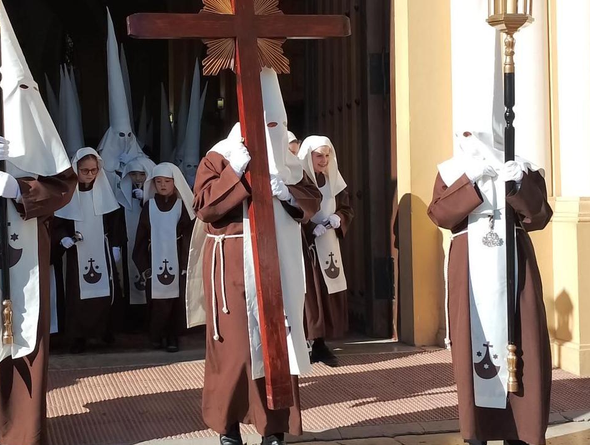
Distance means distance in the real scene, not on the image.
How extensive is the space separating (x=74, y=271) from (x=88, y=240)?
262mm

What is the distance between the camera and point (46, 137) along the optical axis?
5.06 meters

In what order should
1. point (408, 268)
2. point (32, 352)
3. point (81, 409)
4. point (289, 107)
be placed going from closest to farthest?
point (32, 352) → point (81, 409) → point (408, 268) → point (289, 107)

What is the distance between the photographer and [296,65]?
34.1 feet

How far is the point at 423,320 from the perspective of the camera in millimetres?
7583

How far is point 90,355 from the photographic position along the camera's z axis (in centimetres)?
761

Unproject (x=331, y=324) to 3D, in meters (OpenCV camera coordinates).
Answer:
(0.24, 0.70, 7.54)

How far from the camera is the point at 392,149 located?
781 cm

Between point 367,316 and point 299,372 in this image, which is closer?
point 299,372

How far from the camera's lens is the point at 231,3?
4791 mm

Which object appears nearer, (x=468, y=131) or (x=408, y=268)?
(x=468, y=131)

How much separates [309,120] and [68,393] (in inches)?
154

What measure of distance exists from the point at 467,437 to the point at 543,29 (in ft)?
10.7

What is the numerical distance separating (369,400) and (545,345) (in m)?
1.43

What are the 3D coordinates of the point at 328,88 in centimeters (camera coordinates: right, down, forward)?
(27, -112, 901)

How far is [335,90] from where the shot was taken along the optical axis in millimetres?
8818

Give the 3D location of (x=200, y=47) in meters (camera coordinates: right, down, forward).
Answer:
(-1.21, -2.26, 13.67)

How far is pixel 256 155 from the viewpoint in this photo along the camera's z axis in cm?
481

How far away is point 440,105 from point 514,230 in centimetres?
269

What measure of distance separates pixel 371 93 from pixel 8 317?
12.8 feet

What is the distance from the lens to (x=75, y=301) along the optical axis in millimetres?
8164

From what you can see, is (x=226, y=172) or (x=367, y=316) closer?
(x=226, y=172)

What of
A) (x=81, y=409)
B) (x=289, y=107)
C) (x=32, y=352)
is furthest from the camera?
(x=289, y=107)
